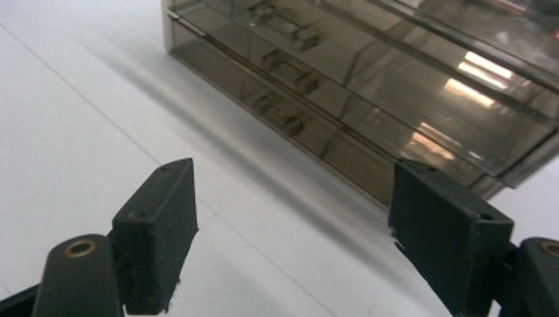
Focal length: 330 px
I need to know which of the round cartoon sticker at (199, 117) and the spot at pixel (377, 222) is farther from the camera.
Not in this picture
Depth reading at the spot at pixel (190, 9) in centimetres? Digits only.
21.8
